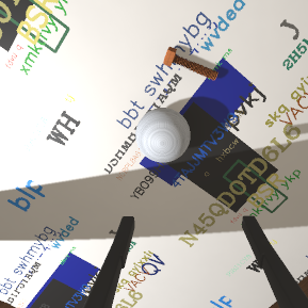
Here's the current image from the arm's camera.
Operator: What distance is the ball from the camera at (inches)?
Robot: It's 8.7 in away.
Operator: How far must the jaws travel forward to reach the level of the bolt (inches)?
Robot: Roughly 5.5 in.
Operator: How far to the side of the end effector does the ball lie (inches)?
Robot: Roughly 0.9 in left for the ball.
Operator: Going by the picture from the wrist, should the gripper shift up or shift down to point at the bolt?
Robot: Up.
